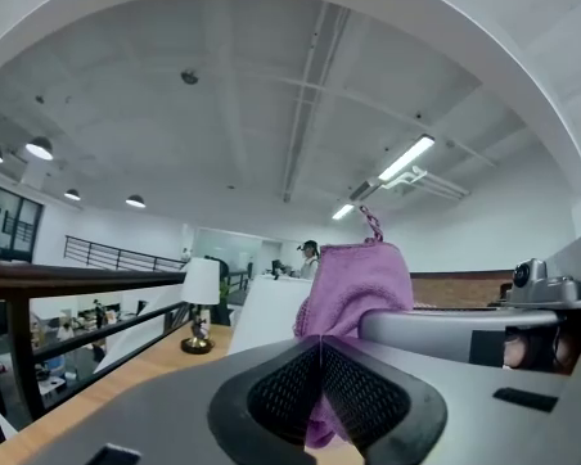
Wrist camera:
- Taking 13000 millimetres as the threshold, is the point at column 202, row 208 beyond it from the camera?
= No
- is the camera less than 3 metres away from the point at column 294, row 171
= No
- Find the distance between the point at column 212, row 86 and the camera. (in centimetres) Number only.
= 259.5
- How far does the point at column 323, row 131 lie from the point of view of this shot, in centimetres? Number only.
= 293.7
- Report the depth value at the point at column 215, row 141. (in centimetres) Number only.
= 406.7
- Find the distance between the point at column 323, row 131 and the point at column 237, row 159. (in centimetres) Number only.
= 242.9
